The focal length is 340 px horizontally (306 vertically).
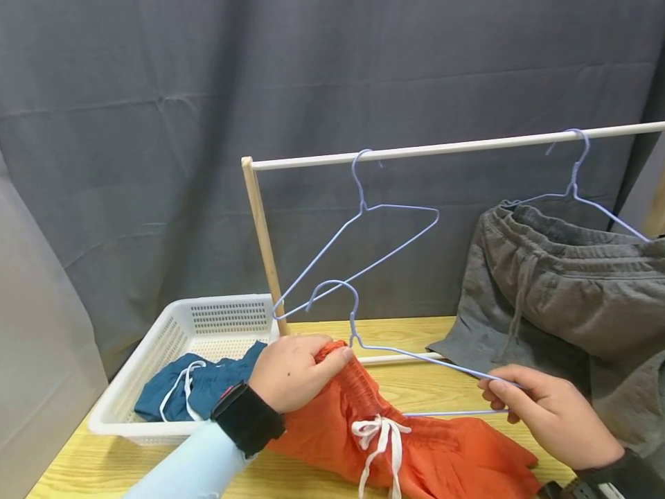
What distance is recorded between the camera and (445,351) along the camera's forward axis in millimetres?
657

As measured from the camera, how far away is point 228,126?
622 mm

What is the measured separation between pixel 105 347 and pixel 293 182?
530 millimetres

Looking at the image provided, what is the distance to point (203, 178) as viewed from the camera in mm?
659

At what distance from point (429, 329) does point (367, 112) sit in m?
0.51

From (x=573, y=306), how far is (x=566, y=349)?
179mm

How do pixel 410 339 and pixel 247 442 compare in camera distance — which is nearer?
pixel 247 442

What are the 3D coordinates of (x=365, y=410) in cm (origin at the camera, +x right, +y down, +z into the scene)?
(3.9, 21.5, 41.2)

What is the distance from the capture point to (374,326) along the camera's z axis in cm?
78.6

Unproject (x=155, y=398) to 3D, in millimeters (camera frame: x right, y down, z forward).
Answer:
(-300, 281, 554)

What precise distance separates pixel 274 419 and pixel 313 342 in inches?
3.85

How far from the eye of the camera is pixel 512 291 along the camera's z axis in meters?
0.64

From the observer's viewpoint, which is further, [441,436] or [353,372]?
[441,436]

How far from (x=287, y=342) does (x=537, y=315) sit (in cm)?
41.8

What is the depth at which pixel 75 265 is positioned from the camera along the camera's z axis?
57.9cm

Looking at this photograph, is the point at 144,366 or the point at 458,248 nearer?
the point at 144,366

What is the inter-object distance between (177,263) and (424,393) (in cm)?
58.4

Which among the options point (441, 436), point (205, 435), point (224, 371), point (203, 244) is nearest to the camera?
point (205, 435)

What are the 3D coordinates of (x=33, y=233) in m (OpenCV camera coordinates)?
(-0.434, -0.025, 0.461)

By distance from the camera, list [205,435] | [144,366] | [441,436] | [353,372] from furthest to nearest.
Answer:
[144,366] → [441,436] → [353,372] → [205,435]

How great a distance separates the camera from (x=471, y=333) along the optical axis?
0.72m

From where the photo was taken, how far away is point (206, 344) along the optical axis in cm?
77.3

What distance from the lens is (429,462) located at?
1.480ft
